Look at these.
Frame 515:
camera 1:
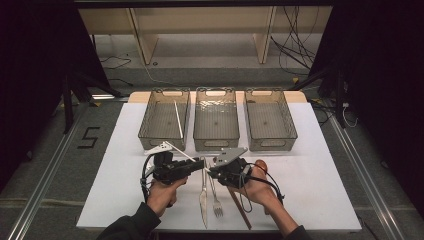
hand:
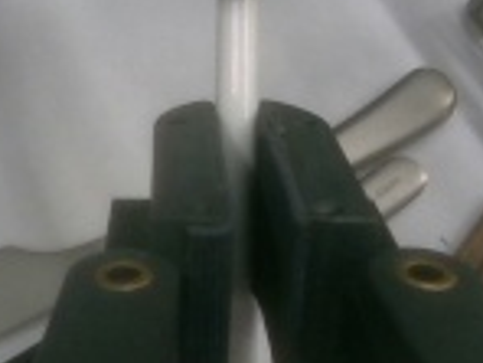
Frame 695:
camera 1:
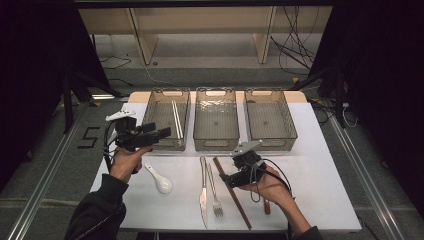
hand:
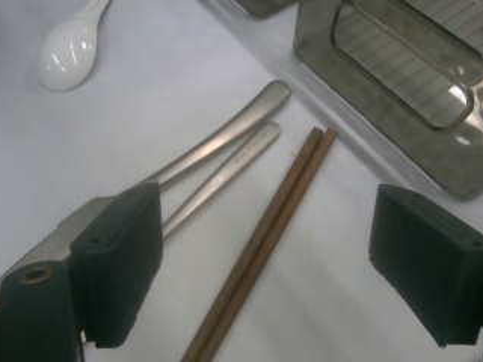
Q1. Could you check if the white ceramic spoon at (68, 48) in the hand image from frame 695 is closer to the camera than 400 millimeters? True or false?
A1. true

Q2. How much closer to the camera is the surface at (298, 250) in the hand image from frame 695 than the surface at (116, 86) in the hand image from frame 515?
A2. 34 millimeters

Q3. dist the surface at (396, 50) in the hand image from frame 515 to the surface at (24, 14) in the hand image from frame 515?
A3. about 119 millimeters

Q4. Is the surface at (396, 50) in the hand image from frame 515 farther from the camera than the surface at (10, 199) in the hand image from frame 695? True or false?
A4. true

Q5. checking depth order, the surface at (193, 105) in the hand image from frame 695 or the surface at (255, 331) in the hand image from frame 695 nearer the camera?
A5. the surface at (255, 331) in the hand image from frame 695

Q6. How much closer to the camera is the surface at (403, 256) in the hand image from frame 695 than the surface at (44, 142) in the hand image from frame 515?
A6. 113 millimeters

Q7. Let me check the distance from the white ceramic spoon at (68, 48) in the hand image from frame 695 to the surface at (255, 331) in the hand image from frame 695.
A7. about 222 millimeters

